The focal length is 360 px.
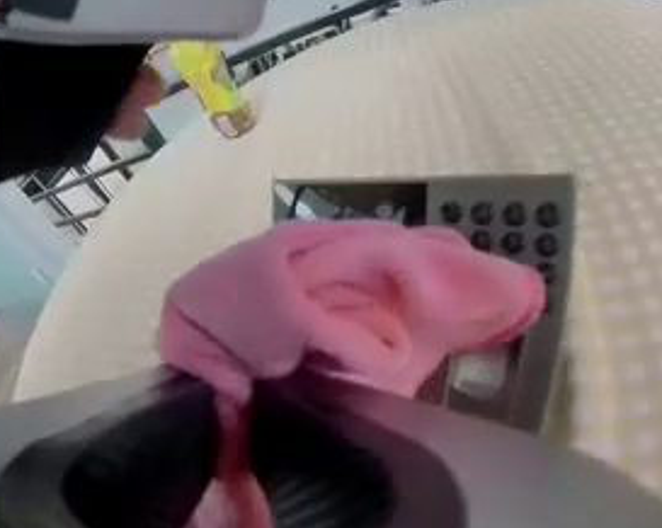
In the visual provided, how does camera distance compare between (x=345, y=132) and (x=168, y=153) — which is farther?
(x=168, y=153)

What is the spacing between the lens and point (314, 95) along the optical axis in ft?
1.96

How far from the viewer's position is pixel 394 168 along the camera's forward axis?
1.329ft

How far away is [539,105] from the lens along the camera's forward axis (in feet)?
1.23

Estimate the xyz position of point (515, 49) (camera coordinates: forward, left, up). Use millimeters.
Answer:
(457, -276, 285)

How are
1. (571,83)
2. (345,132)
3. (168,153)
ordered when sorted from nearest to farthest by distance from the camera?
(571,83) → (345,132) → (168,153)

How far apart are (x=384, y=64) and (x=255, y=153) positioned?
0.905 feet

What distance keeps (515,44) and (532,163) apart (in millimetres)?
265

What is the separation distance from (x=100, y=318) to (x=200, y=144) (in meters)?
0.38

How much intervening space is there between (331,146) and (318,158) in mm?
26

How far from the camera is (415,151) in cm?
41.0

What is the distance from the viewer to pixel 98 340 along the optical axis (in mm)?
402

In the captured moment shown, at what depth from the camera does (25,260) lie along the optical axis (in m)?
1.45

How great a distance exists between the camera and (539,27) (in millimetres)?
468

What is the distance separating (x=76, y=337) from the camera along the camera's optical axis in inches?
16.50

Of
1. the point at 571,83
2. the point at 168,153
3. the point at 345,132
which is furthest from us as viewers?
the point at 168,153

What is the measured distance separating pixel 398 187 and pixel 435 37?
1.722ft

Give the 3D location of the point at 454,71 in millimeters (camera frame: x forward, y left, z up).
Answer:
(483, -188, 265)

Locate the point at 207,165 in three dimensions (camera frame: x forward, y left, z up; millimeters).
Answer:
(574, 205, 162)

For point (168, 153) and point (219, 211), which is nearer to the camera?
point (219, 211)

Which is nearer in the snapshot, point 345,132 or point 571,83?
point 571,83

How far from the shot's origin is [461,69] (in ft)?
1.57

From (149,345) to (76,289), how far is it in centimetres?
23.5
